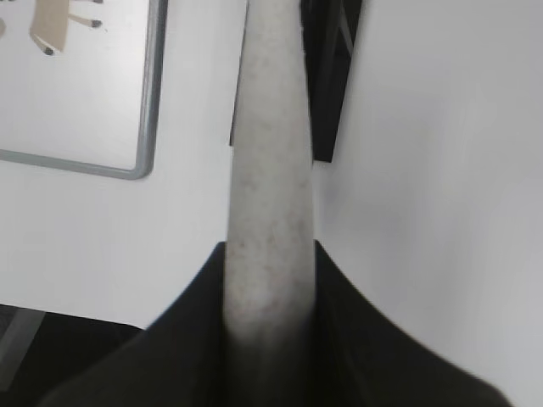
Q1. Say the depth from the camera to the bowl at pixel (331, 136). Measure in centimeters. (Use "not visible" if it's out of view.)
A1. not visible

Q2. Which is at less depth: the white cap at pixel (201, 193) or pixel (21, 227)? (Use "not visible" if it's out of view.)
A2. not visible

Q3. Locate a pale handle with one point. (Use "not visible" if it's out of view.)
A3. (271, 203)

